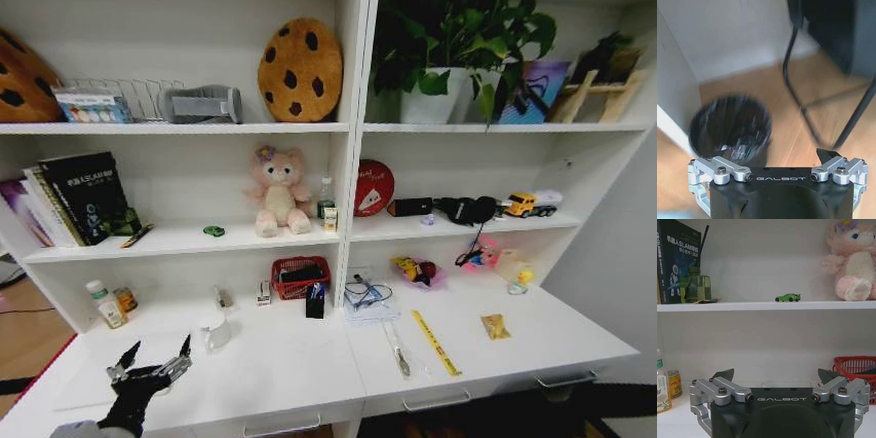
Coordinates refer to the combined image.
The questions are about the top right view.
(1) The spot at (778,76) is how far from the camera, in cm?
Solution: 101.8 centimetres.
(2) The spot at (858,142) is how far from the camera, in cm?
Solution: 75.0 centimetres.
(3) The spot at (797,130) is how far from the camera, in cm?
Solution: 80.2 centimetres.
